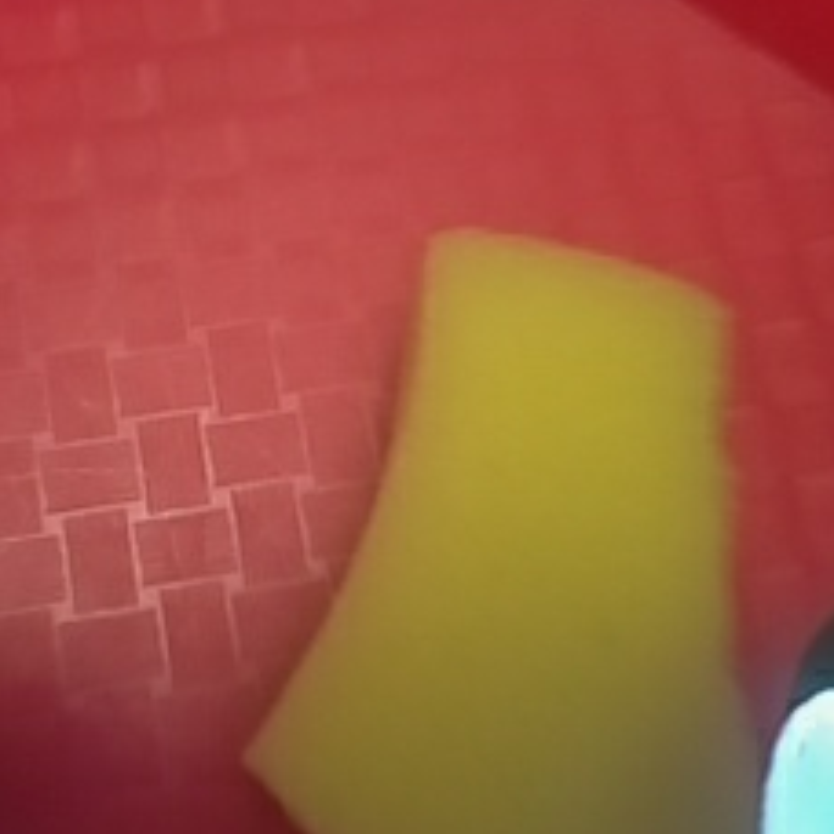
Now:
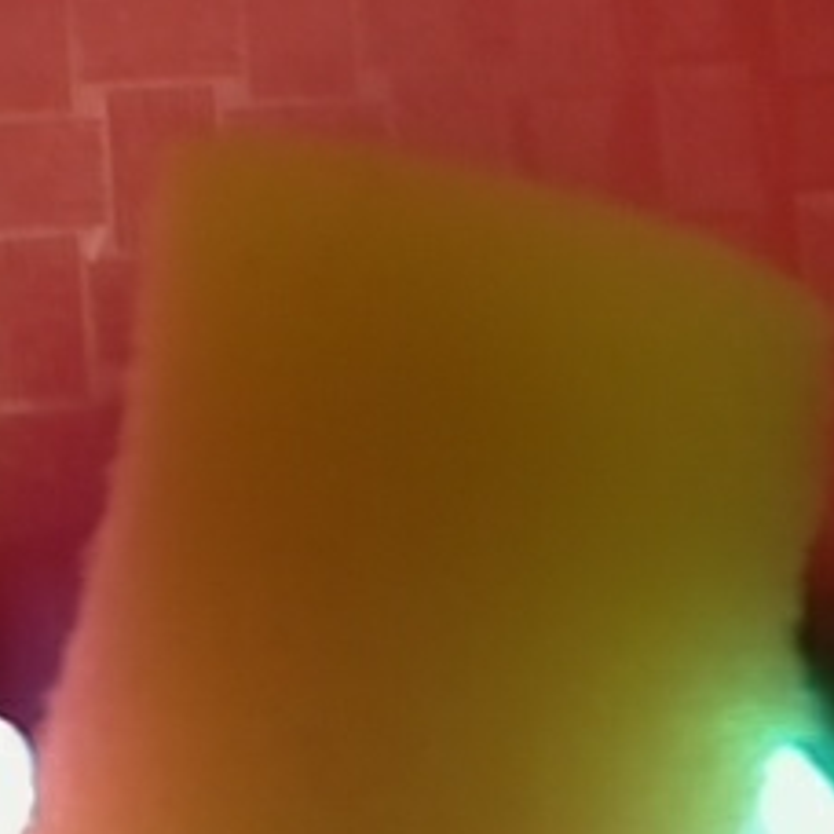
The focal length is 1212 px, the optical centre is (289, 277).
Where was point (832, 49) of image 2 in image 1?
[670, 183]
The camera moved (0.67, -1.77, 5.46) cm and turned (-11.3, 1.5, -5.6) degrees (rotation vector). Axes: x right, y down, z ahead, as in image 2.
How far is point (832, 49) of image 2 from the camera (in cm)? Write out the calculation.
Match in image 1: (670, 183)
Lens distortion: too large to triangulate
Estimated depth ≈ 7.4 cm
